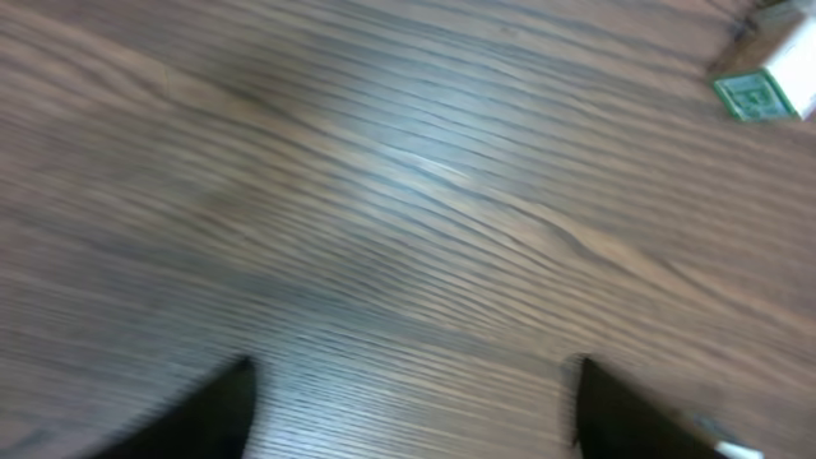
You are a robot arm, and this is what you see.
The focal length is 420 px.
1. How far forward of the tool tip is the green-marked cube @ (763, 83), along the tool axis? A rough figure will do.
Around 12 cm forward.
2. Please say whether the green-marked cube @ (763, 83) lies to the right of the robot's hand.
yes
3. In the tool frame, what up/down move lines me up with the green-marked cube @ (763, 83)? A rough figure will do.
Go 5 cm up.
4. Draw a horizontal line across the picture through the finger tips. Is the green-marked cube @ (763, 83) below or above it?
In the picture, the green-marked cube @ (763, 83) is above the finger tips.
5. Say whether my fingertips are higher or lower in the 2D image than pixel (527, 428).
The fingertips are higher in the 2D image.
